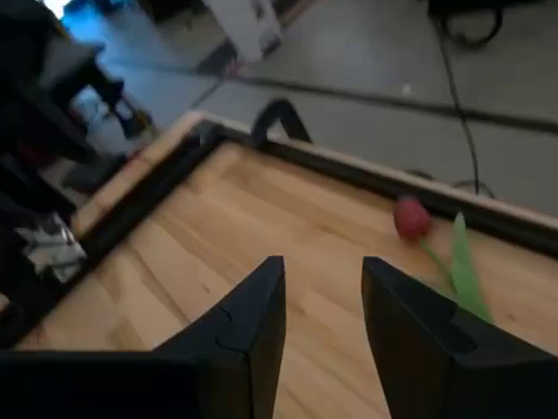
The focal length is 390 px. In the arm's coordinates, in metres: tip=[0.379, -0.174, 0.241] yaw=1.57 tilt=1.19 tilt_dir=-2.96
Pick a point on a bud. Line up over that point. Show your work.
Bud: at (412, 218)
Spot straight below the gripper: below the picture
Error right in the picture ≈ 0.020 m
Error up in the picture ≈ 0.197 m
Picture right, in the arm's axes = (cos(yaw), sin(yaw)) = (cos(1.57), sin(1.57)) = (0.001, 1.000)
Picture up, in the arm's axes = (-sin(yaw), cos(yaw)) = (-1.000, 0.001)
Move = error right × picture right + error up × picture up = 0.020 × (0.001, 1.000) + 0.197 × (-1.000, 0.001) = (-0.197, 0.020) m
Target = tip + move = (0.379, -0.174) + (-0.197, 0.020) = (0.182, -0.154) m
Distance to move = √((-0.197)² + 0.020²) = 0.198 m
Already lined up (within 0.02 m)? 0.198 ≥ 0.02, so no
